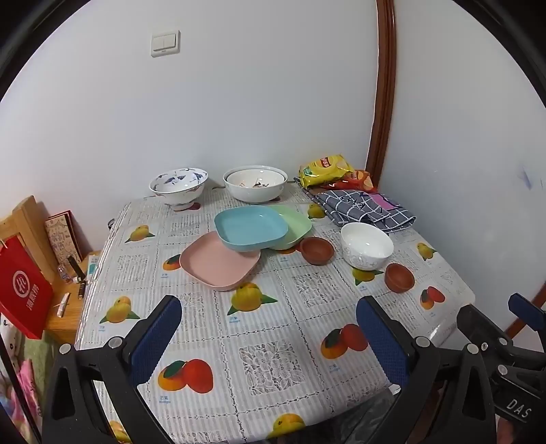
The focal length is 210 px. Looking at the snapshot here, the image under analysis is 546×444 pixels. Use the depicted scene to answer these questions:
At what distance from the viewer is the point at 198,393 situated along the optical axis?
8.39 inches

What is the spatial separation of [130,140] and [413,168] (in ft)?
3.27

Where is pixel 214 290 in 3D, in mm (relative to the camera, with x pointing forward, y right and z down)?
(358, -98, 93)

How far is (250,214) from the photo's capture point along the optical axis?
0.48 metres

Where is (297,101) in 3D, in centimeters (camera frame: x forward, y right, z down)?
(60.5, 9.5, -46.4)

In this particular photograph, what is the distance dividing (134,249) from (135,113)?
42.8cm

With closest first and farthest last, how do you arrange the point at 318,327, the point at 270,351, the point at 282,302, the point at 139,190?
the point at 270,351, the point at 318,327, the point at 282,302, the point at 139,190

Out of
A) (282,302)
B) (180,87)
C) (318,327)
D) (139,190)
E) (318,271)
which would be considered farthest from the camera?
(139,190)

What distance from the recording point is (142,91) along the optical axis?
43.7 centimetres

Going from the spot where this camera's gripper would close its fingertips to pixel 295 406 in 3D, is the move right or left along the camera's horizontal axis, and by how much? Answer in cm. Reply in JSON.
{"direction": "right", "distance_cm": 3.3}

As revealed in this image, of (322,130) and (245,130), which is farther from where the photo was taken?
(322,130)

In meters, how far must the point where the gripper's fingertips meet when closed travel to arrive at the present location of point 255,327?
0.21

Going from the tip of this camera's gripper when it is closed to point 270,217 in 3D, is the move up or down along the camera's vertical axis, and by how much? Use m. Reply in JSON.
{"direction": "up", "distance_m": 0.079}

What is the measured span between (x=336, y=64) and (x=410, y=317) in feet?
2.65

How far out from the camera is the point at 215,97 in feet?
1.75

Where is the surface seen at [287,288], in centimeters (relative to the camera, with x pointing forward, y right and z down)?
(37.3, 3.2, 9.2)

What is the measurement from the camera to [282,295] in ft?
1.19

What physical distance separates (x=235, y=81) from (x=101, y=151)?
1.642ft

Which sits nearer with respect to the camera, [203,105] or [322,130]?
[203,105]

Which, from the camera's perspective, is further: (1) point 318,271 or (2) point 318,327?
(1) point 318,271

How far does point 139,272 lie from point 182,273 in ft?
0.34

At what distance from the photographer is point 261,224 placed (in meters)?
0.46

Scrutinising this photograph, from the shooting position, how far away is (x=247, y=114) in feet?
1.95

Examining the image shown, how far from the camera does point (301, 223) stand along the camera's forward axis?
0.52 metres

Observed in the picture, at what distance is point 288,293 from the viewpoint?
0.36 meters

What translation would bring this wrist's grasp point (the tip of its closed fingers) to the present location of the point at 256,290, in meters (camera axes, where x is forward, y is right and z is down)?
(0.235, -0.022, 0.060)

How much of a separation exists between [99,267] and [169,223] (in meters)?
0.23
